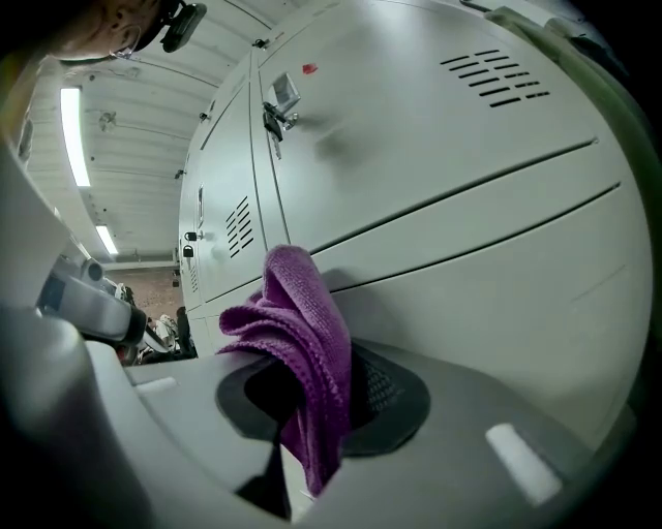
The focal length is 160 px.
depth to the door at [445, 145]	65mm
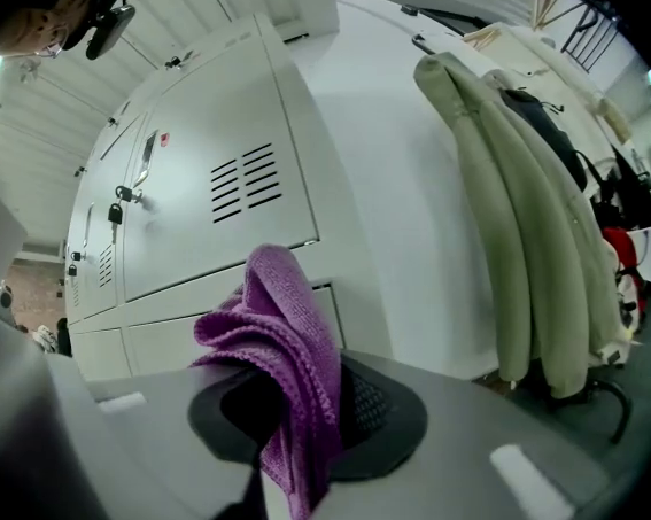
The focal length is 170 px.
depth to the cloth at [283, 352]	69mm
